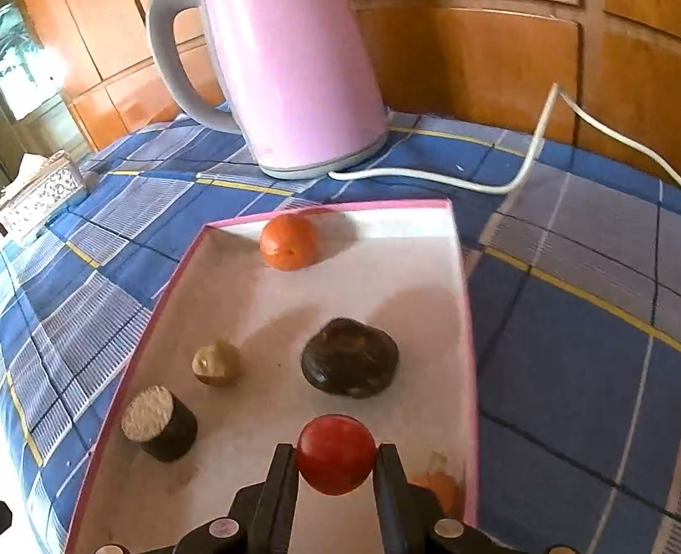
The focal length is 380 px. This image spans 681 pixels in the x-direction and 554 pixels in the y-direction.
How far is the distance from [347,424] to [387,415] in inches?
3.13

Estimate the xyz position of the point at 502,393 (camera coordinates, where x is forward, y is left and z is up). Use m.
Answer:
(0.178, -0.084, -0.057)

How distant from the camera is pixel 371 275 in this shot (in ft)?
0.82

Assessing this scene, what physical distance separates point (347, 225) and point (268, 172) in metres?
0.15

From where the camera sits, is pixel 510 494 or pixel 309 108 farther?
pixel 309 108

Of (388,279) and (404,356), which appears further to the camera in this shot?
(388,279)

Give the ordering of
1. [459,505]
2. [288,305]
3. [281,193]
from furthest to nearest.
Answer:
[281,193] → [288,305] → [459,505]

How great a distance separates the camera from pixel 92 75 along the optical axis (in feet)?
2.82

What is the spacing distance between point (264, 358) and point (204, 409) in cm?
4.6

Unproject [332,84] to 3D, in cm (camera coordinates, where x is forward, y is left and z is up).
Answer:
(31.2, 0.7, 17.3)

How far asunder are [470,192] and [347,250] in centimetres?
12.0

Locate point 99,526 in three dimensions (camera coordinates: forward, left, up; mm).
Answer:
(144, 133, -128)

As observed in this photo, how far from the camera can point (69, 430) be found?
0.21 metres

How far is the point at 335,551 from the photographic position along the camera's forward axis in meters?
0.13

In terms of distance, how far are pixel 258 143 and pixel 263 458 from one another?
29.4 cm

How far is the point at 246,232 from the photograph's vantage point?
28.8 centimetres

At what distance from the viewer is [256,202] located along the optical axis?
0.36m

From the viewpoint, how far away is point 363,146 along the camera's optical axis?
13.97 inches

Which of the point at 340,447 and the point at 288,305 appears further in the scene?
the point at 288,305

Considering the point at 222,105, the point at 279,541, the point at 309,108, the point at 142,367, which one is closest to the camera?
the point at 279,541

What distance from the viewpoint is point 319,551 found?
13.4cm

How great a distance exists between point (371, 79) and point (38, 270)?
0.49 meters

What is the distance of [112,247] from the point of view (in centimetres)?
39.1
